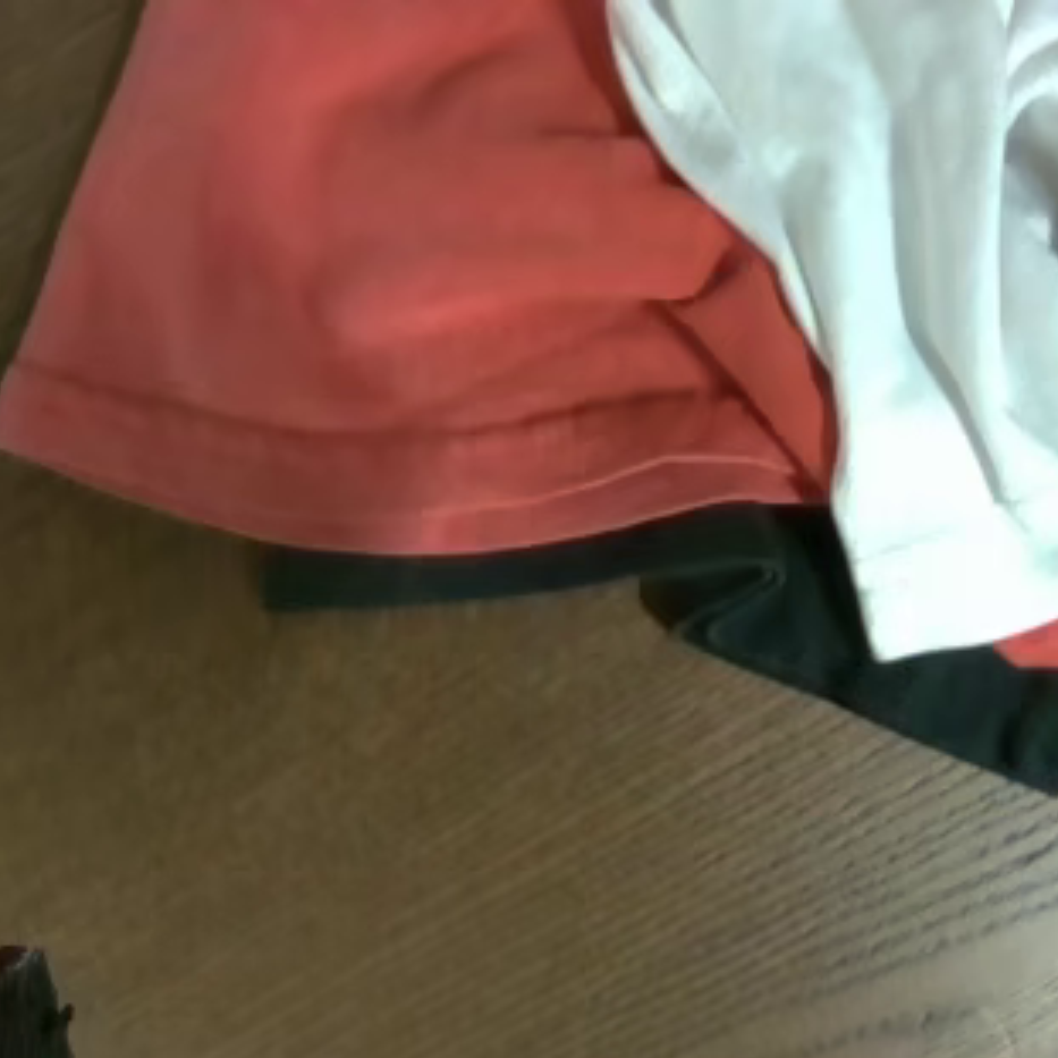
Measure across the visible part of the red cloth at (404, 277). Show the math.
Real span ≈ 12.9 cm
Edges: (49, 277), (770, 277)
Apparent span = 770 - 49 = 721 px
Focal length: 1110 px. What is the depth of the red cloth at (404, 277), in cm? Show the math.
Distance = focal length · real span / apparent span = 1110 · 12.9 / 721 = 19.9 cm
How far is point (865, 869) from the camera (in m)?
0.21
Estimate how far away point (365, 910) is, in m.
0.21
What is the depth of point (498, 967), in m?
0.21
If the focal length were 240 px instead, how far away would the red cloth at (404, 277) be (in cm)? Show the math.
Distance = focal length · real span / apparent span = 240 · 12.9 / 721 = 4.3 cm
